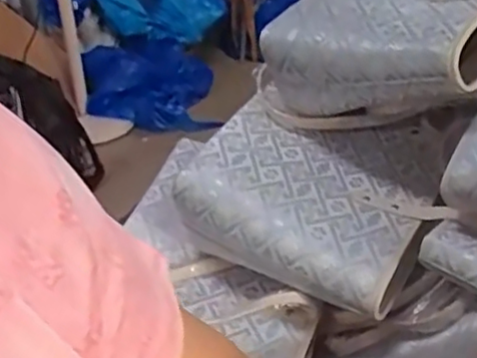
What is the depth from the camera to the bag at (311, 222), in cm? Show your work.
Edge pixels: (172, 195), (437, 195)
Real span across the view ~ 30.4 cm
Span in the image = 437 - 172 = 265 px
Focal length ~ 660 px
Distance = focal length * real span / span in the image = 660 * 30.4 / 265 = 75.7 cm
